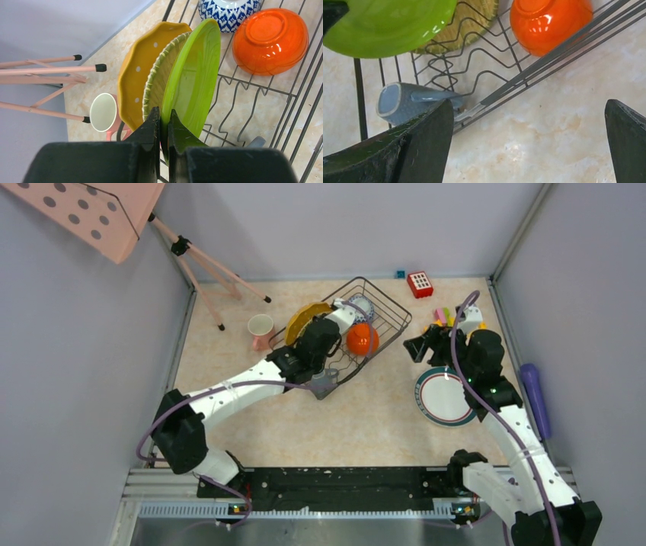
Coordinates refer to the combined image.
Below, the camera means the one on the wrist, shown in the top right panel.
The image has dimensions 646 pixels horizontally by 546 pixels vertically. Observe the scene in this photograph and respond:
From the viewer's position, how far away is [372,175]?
0.081m

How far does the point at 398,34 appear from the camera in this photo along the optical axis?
37.9 cm

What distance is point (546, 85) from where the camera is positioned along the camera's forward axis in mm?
402

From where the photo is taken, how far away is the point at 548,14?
0.341 m

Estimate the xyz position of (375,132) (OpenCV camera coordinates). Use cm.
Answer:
(-18.5, 6.8, 57.2)

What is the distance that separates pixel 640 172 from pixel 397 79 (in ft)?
1.726

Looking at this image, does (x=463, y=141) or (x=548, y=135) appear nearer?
(x=548, y=135)

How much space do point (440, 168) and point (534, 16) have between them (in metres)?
0.256

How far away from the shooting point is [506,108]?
0.429 metres

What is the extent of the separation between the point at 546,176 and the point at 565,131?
0.191 feet

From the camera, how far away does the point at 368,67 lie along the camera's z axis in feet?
2.097

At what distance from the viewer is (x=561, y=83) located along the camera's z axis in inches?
15.34

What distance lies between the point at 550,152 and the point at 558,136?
0.021m

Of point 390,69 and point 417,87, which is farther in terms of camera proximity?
point 390,69

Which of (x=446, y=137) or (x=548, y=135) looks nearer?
(x=446, y=137)

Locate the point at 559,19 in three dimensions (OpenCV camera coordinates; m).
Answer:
(0.088, -0.083, 0.340)

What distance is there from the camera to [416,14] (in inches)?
14.52
